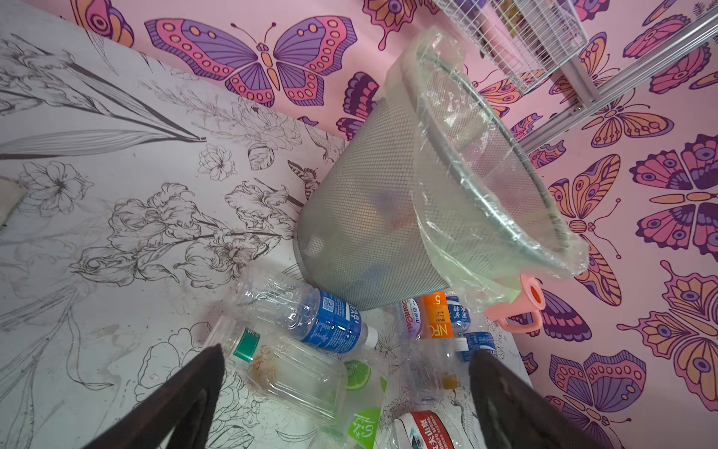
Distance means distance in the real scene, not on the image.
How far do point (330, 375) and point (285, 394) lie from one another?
0.192ft

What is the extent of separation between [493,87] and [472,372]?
2.176 feet

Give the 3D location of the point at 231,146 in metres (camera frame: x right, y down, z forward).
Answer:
(-0.194, -0.115, 0.424)

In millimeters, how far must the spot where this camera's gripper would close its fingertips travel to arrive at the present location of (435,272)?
193

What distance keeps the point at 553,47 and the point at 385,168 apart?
0.301 metres

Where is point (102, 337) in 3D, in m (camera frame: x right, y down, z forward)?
(-0.233, 0.105, 0.240)

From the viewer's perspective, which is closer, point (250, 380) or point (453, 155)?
point (453, 155)

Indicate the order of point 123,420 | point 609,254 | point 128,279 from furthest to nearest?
point 609,254 > point 128,279 > point 123,420

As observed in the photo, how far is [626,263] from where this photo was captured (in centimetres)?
56.9

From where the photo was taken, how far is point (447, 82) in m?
0.342

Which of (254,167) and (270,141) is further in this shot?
(270,141)

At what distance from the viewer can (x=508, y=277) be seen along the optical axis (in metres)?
0.241

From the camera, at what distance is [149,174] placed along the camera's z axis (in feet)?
1.083

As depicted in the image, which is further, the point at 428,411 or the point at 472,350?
the point at 472,350

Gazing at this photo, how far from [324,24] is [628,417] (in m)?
0.946

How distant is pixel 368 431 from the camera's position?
0.287m

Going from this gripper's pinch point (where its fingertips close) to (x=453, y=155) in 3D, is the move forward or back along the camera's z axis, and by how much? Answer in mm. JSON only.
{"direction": "forward", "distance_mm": 88}

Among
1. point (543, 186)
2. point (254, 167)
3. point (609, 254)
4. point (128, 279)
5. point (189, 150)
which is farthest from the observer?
point (609, 254)

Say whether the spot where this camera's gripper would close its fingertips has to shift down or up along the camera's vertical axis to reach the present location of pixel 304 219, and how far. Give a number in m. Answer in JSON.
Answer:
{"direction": "up", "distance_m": 0.052}

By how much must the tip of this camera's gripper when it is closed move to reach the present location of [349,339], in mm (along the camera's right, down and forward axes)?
(2, 96, 233)

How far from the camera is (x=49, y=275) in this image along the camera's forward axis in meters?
0.238

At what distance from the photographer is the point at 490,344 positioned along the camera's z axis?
49.2cm

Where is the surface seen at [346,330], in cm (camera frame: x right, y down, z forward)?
(-0.1, 13.4, 32.6)

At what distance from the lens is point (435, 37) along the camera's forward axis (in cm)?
28.0

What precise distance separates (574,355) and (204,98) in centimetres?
96.1

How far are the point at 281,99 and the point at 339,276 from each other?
38.2 cm

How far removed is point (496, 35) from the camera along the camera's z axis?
12.45 inches
